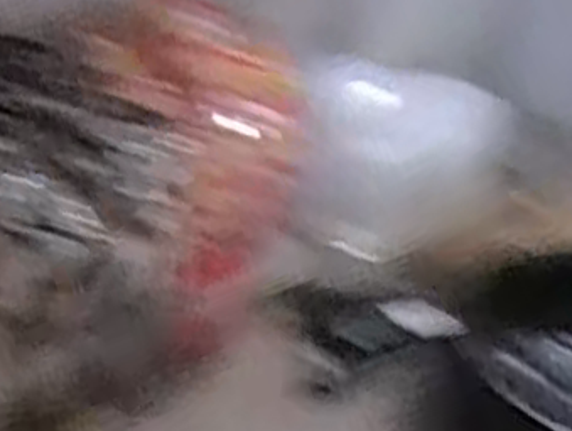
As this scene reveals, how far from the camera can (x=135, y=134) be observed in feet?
2.52

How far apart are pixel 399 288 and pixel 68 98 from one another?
11.85 inches

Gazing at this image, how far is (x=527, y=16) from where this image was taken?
41.18 inches

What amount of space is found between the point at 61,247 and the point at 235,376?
236 millimetres

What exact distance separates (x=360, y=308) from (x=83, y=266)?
0.27 m

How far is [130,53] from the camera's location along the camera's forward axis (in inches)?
31.70

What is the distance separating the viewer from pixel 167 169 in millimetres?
748

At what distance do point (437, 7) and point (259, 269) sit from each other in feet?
0.99

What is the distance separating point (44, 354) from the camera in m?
0.75

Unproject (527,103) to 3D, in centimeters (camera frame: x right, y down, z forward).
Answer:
(21.4, -9.9, 106.4)

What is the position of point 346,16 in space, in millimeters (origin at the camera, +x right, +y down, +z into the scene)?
(50, -165, 975)

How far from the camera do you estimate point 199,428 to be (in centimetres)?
87.4

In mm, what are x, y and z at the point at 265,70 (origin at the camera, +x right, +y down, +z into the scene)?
(-15, -101, 813)

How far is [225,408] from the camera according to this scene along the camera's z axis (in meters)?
0.88

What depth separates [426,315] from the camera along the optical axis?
0.92 meters

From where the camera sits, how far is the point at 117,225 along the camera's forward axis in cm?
72.0

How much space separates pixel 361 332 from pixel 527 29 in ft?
1.08

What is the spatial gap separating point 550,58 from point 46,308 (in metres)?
0.54
